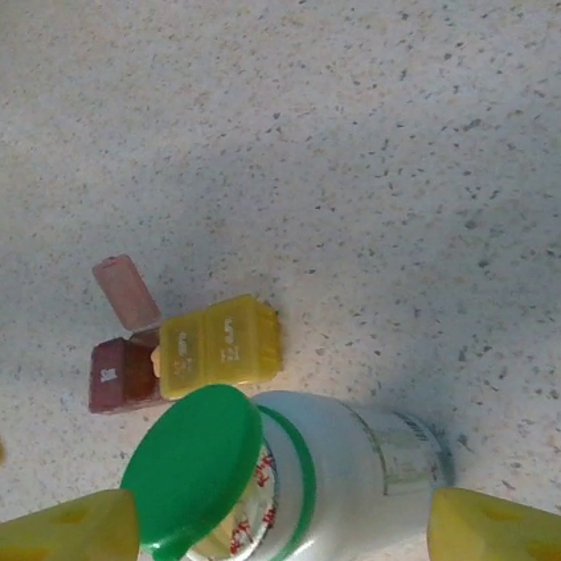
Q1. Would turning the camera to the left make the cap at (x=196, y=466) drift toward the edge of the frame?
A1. no

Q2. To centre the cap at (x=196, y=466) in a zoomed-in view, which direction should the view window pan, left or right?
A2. left

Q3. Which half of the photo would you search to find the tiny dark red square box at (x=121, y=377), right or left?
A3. left

